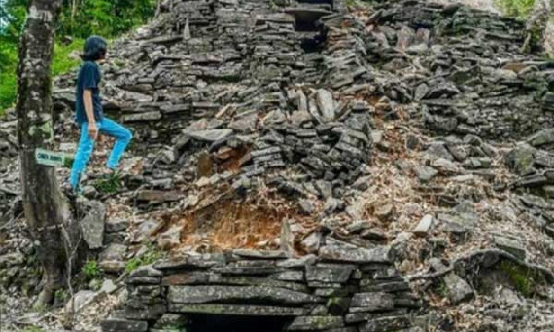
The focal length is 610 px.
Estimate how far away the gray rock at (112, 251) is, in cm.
673.4
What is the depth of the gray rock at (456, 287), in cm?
591.0
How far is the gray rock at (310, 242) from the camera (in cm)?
612.5
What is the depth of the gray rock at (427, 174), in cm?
784.4
